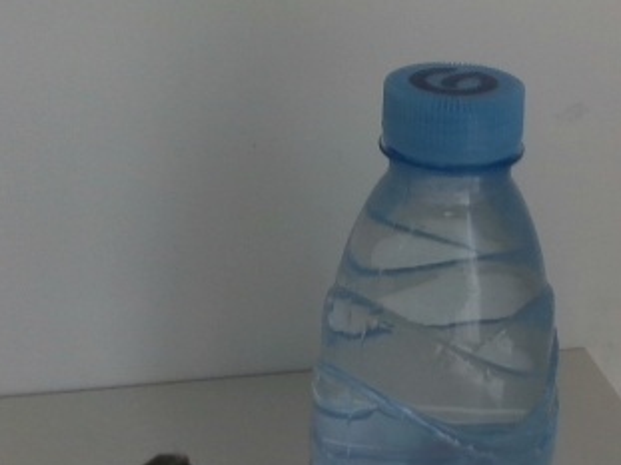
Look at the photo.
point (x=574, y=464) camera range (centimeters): 33.1
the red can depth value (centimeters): not visible
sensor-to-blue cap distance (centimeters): 19.3
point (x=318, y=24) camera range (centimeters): 31.4
